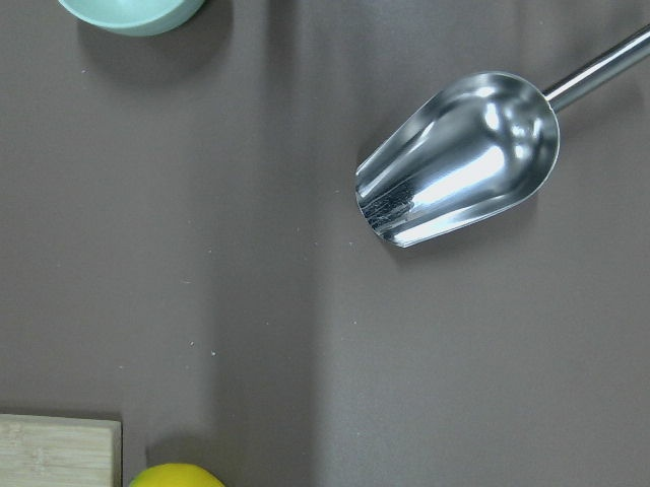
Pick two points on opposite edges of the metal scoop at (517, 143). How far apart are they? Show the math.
Physical span ≈ 9.1 cm
Endpoints: (482, 73), (539, 187)
Span in pixels = √((539 - 482)² + (187 - 73)²) = 127 px
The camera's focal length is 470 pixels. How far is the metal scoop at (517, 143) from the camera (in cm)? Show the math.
Depth = focal length × physical span / span in pixels = 470 × 9.1 / 127 = 33.7 cm
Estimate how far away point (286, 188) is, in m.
0.380
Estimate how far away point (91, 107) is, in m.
0.397
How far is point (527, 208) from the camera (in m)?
0.362
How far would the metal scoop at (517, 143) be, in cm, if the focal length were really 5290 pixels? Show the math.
Depth = focal length × physical span / span in pixels = 5290 × 9.1 / 127 = 379.0 cm
